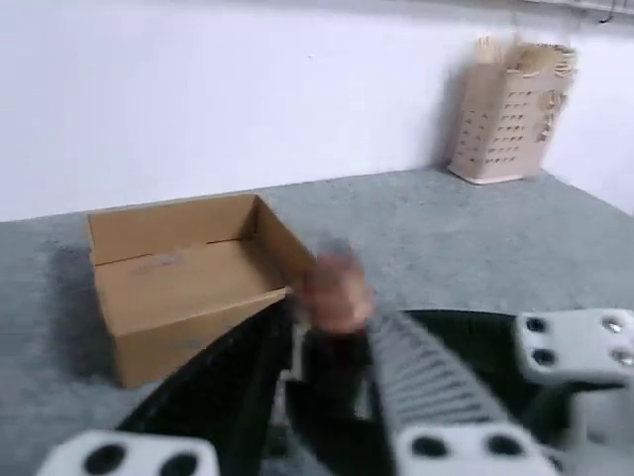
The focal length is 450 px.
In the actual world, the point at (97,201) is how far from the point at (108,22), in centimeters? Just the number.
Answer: 20.3
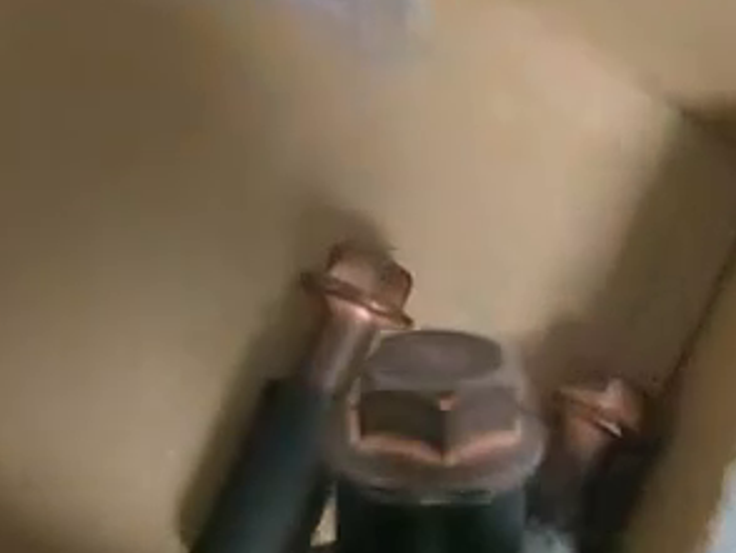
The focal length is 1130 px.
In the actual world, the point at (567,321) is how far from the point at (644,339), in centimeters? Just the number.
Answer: 1.5
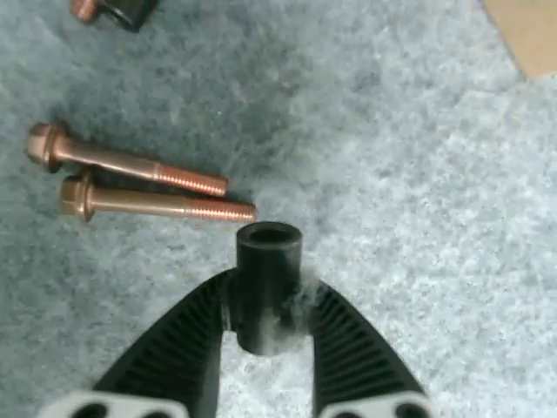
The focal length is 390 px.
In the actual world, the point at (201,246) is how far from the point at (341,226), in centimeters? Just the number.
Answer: 6.2
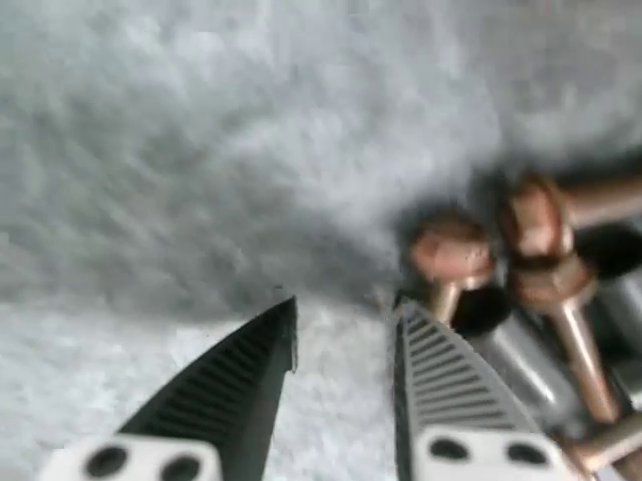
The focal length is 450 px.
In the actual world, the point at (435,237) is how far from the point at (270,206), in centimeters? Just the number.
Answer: 4.1
